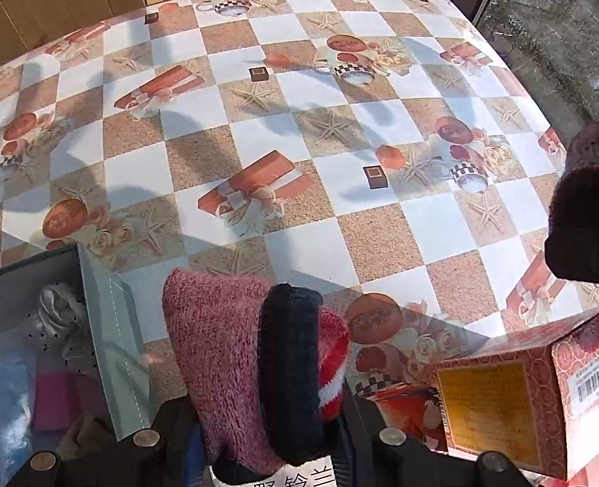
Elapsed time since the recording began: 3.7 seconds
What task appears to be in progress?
Moving rolled knitted items
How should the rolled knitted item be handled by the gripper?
It should be grasped gently but firmly around its middle so that it does not unroll.
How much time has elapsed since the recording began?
3.7 seconds
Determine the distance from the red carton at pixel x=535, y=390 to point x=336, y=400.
Around 0.130 m, point to point.
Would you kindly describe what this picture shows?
A gripper is positioned at a rolled reddish knitted item with a dark band, above a table with a checkered, starfish-patterned covering, with open boxes on either side.
